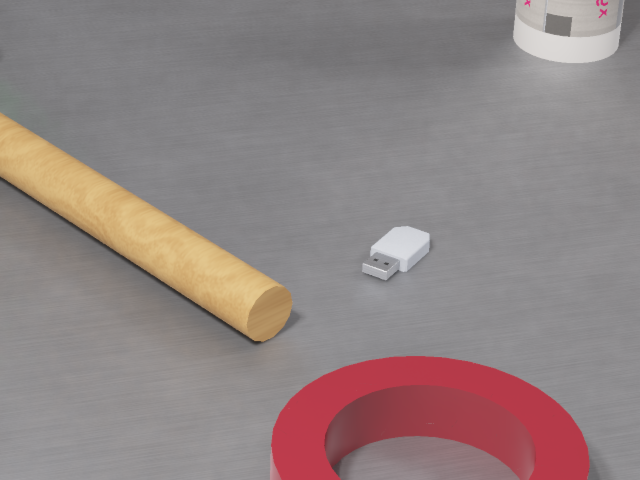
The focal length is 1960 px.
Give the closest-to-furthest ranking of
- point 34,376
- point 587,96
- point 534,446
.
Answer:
1. point 534,446
2. point 34,376
3. point 587,96

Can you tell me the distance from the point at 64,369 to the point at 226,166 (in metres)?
0.178

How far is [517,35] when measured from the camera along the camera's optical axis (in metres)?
1.042

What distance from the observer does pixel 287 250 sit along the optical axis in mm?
857

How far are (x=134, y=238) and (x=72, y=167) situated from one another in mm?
57

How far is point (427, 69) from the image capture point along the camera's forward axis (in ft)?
3.329

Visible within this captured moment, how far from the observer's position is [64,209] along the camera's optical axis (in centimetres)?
85.6

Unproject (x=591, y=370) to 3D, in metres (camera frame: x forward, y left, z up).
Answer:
(0.788, -0.109, -0.053)

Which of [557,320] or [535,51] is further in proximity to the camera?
[535,51]

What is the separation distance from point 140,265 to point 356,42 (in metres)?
0.258

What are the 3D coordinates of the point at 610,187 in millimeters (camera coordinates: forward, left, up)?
(916, -136, 25)

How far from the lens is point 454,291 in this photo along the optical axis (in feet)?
2.736

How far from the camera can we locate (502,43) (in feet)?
3.427

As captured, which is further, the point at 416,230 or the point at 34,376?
the point at 416,230

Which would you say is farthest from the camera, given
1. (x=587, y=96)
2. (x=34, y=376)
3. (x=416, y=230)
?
(x=587, y=96)

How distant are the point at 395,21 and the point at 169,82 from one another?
0.469ft

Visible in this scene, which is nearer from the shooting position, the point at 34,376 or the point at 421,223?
the point at 34,376

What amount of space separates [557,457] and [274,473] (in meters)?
0.101

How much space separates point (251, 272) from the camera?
793 millimetres

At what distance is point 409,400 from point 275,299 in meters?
0.082

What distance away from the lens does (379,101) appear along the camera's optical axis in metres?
0.982

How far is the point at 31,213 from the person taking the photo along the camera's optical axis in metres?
0.876

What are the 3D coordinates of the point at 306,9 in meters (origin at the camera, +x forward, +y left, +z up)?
(1.072, 0.007, 0.126)
